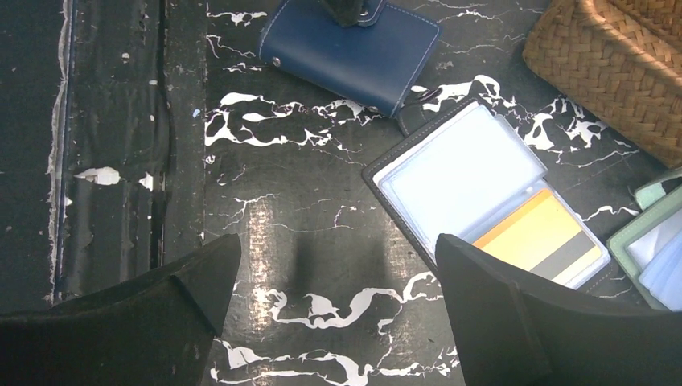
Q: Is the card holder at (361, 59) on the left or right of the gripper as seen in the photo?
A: Right.
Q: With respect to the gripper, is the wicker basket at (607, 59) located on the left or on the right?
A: Right.
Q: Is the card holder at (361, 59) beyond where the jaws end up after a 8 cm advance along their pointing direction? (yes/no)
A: Yes.
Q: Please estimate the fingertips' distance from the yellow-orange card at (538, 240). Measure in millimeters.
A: 154 mm.
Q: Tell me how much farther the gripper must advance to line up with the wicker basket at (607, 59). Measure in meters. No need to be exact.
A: 0.11 m.
